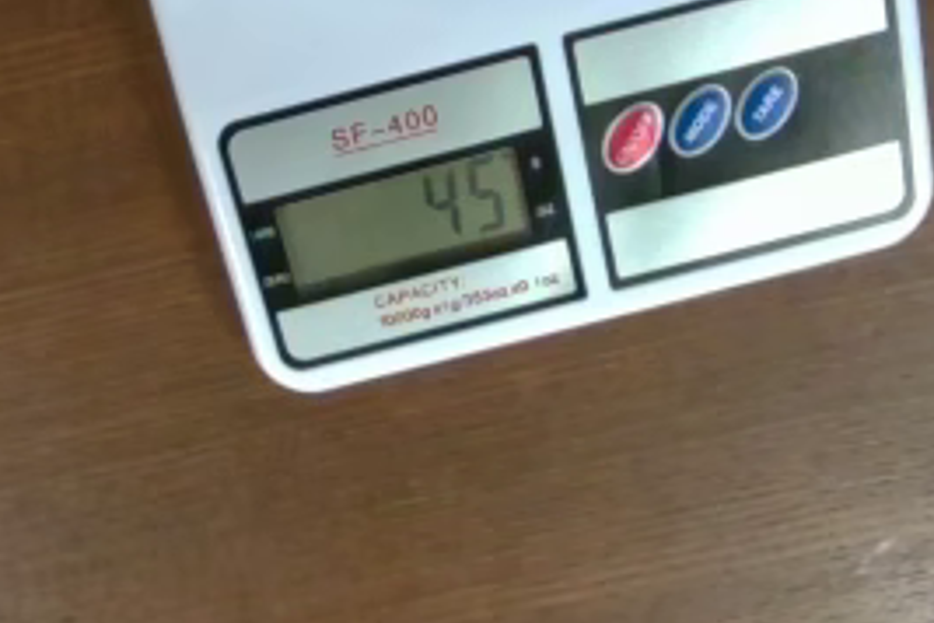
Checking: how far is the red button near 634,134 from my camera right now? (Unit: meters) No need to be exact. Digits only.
0.24
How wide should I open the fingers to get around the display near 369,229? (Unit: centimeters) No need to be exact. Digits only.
2
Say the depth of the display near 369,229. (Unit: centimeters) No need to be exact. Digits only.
24
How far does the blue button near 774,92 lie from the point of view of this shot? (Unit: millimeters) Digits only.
238
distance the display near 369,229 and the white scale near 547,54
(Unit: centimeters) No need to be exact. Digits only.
5
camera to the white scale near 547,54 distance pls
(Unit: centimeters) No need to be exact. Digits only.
23
